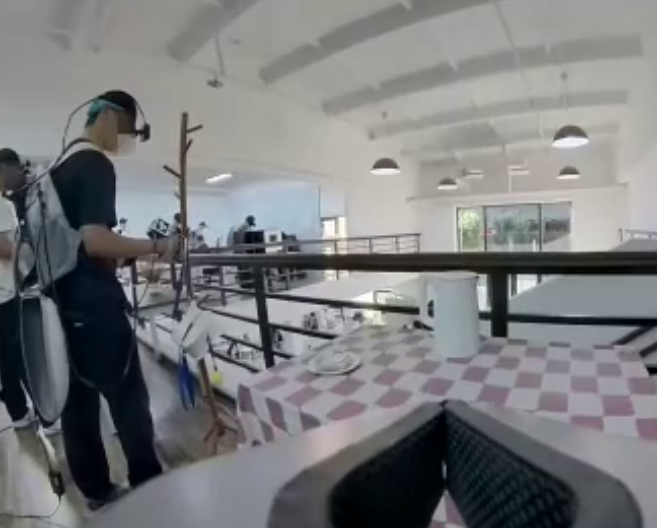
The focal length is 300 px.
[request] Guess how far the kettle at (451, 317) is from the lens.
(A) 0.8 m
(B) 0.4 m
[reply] A
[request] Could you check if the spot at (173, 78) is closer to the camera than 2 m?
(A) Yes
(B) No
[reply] B
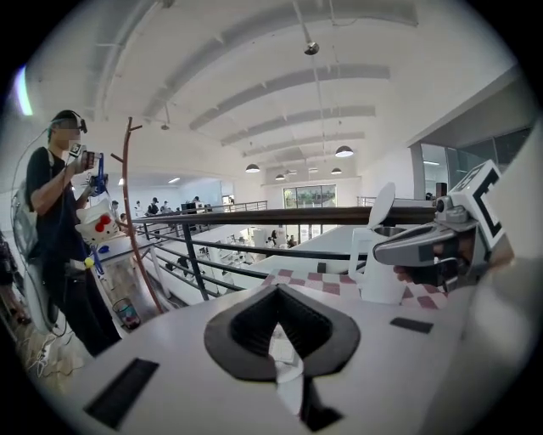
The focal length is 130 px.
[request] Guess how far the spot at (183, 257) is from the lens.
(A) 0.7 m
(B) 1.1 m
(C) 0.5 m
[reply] B
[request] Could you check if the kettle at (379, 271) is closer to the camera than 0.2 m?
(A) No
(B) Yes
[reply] A
